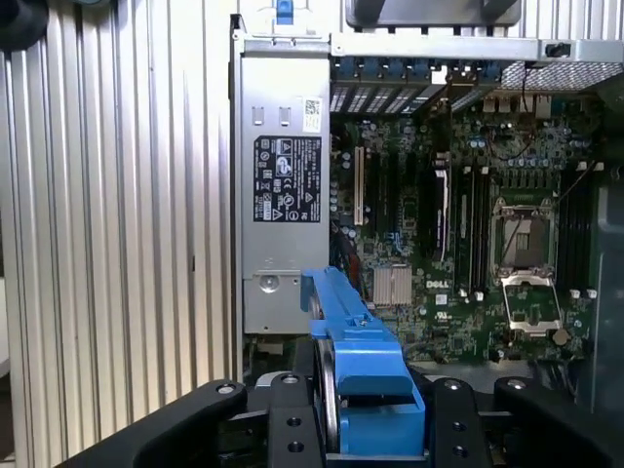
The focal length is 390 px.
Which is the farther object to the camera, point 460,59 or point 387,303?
point 387,303

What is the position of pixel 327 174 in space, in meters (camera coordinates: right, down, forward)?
(0.012, -0.050, 0.293)

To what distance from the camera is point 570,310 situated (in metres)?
0.46

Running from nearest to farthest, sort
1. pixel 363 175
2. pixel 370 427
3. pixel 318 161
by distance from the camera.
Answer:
pixel 370 427, pixel 318 161, pixel 363 175

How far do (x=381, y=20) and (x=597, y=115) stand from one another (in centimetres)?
27.4

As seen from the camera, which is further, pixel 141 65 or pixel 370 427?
pixel 141 65

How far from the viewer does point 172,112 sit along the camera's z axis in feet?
1.50

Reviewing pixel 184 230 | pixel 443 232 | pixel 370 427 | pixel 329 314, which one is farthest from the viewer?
pixel 184 230

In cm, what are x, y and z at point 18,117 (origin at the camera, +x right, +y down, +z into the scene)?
(-35.2, -14.7, 45.8)

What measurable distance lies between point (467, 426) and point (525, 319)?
0.43 m

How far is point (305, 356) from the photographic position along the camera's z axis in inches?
5.17

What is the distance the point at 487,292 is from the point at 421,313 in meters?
0.08

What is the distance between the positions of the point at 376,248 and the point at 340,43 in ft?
0.76

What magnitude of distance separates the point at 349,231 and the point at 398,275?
7.6cm

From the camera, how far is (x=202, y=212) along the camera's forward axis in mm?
469

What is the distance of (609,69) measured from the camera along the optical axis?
323mm

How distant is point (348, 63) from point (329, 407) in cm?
27.6

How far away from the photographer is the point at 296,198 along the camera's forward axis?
0.29 metres

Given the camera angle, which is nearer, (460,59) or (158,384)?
(460,59)

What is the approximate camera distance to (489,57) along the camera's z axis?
11.25 inches

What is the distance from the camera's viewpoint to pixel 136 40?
450 mm

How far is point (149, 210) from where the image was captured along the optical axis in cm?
46.5

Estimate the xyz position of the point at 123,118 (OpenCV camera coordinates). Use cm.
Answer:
(-22.4, -14.4, 45.6)
